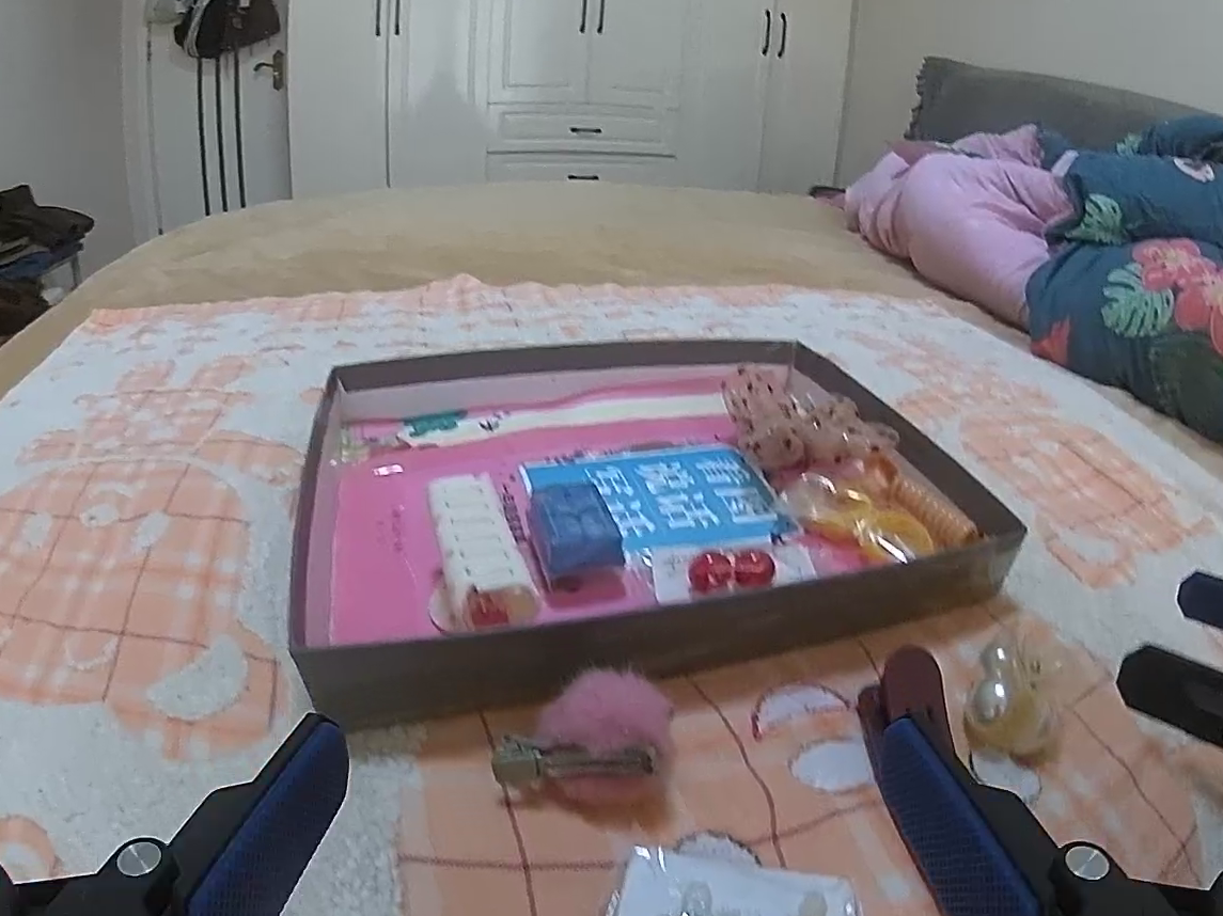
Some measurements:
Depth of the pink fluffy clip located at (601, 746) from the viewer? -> Measured from the camera, the pink fluffy clip located at (601, 746) is 17.1 cm away.
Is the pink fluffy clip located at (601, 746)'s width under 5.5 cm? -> yes
